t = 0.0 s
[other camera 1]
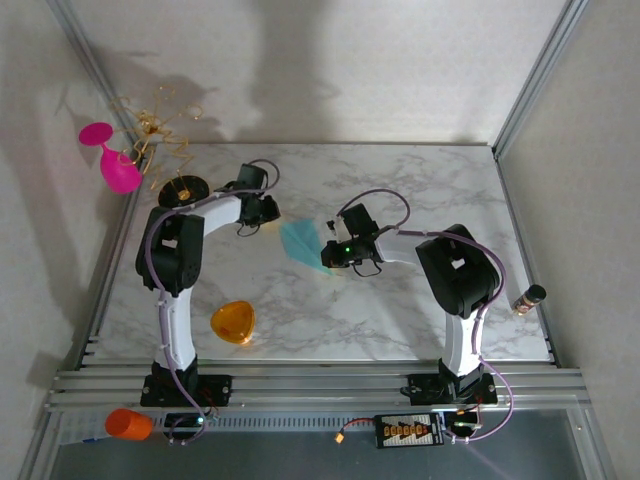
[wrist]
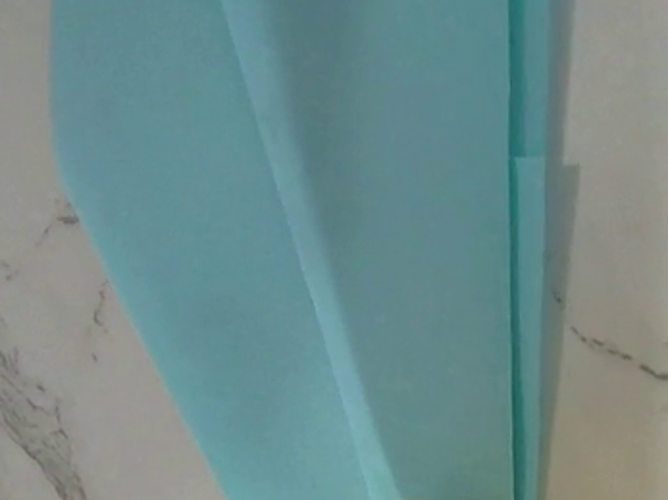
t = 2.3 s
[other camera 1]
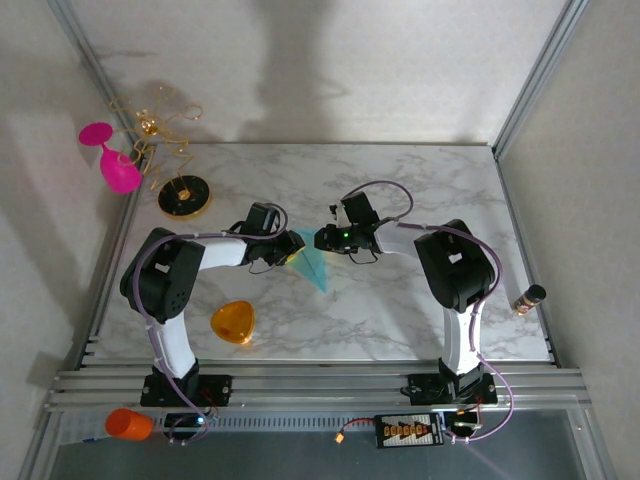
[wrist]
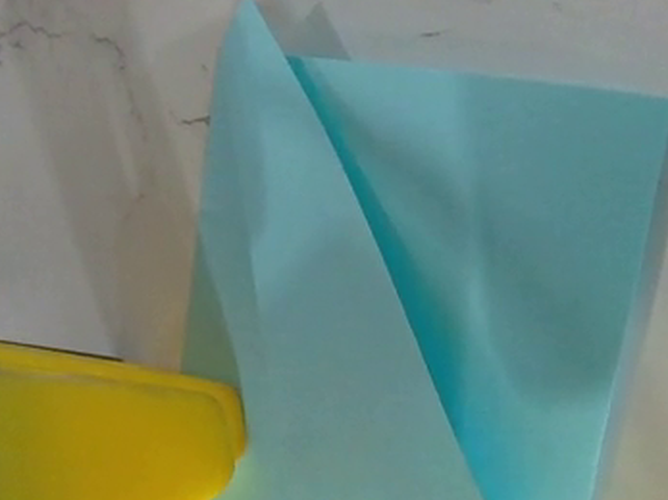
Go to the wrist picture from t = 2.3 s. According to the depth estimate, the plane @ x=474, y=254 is 11 centimetres from the camera.
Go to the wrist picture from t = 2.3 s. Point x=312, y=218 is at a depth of 13 centimetres.
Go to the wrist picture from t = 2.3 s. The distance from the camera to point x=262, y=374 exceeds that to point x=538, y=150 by 4 centimetres.
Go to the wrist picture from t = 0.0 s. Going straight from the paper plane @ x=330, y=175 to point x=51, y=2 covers 8 centimetres.
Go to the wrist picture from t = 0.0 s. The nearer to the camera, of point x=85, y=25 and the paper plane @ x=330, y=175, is the paper plane @ x=330, y=175.
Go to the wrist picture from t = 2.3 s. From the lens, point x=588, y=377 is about 10 centimetres away.
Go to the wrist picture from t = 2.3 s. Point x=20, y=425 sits 10 centimetres from the camera.
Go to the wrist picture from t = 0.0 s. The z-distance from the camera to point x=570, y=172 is 8 centimetres.
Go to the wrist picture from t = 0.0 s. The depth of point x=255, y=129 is 11 centimetres.
